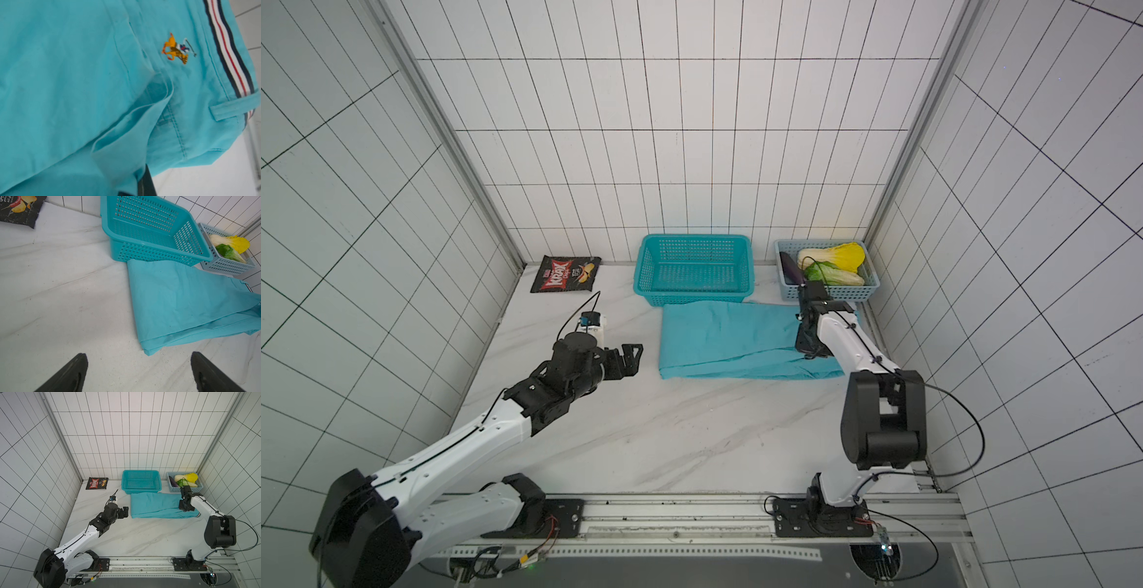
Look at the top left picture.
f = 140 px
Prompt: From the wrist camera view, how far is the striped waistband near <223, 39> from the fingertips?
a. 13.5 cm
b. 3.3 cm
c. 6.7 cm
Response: a

